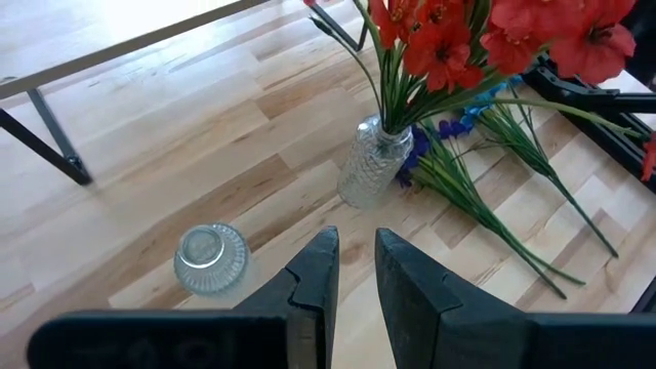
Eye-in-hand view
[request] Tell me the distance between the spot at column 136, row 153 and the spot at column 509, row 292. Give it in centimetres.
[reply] The spot at column 509, row 292 lies at a distance from the spot at column 136, row 153 of about 45.8 centimeters.
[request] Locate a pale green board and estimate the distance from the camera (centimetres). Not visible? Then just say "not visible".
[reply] not visible
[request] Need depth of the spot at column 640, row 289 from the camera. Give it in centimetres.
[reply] The distance between the camera and the spot at column 640, row 289 comes out to 39.8 centimeters.
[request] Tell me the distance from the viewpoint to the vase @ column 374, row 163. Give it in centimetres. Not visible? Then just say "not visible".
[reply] The vase @ column 374, row 163 has a depth from the camera of 29.2 centimeters.
